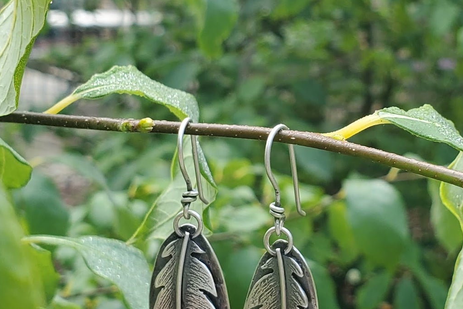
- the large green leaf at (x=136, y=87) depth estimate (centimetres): 17.5
